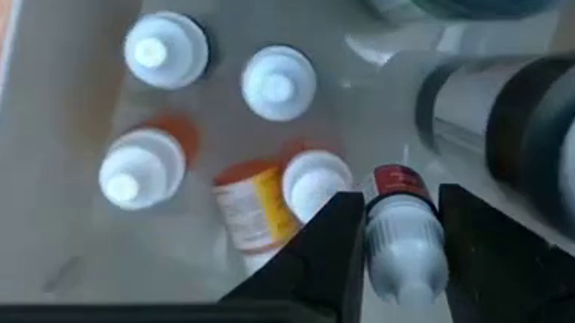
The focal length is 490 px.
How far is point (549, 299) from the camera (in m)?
0.060
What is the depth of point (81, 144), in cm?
12.9
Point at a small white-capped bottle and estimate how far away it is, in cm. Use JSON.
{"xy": [166, 41], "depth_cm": 10.4}
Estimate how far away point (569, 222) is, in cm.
7.3
